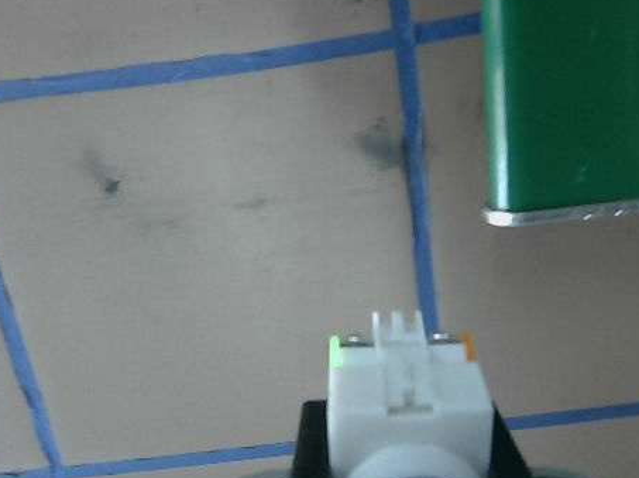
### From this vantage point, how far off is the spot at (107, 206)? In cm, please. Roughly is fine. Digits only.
36

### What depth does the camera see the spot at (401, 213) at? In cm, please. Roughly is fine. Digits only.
36

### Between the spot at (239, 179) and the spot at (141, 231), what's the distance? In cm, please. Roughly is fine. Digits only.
6

